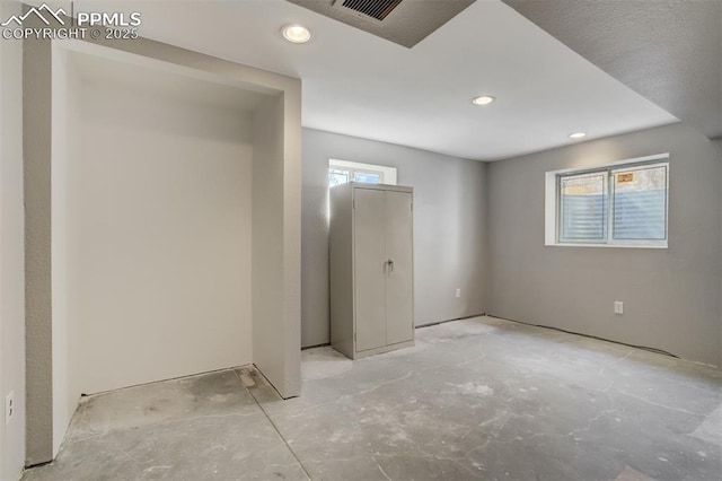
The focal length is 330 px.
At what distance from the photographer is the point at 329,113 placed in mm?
3035

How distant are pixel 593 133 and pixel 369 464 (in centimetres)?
383

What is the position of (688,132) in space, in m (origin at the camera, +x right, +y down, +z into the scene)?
(3.09, -1.01, 3.12)

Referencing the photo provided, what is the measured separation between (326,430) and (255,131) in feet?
7.85

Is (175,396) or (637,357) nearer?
(175,396)

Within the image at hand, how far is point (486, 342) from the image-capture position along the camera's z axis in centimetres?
364

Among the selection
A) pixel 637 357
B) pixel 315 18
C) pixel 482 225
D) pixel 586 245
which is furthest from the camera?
pixel 482 225

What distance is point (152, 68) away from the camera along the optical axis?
2061 mm

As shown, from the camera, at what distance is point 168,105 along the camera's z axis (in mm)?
2635

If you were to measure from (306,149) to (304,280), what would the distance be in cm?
137

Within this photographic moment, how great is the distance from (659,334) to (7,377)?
493 centimetres

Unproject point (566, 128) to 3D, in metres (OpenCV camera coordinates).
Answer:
(2.09, -1.14, 3.36)

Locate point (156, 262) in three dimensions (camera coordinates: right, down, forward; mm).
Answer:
(-1615, 173, 2611)

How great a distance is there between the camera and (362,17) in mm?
1608

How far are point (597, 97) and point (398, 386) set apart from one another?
2.76 m

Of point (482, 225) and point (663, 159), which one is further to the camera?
point (482, 225)

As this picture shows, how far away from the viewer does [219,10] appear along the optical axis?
163cm

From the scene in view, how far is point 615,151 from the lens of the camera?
11.8 ft

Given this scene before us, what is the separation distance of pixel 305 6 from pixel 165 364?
8.83ft

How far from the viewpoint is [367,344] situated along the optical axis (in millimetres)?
3256

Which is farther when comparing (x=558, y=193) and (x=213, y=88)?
(x=558, y=193)

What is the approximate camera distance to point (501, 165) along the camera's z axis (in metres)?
4.81

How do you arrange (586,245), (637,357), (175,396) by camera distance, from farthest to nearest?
1. (586,245)
2. (637,357)
3. (175,396)
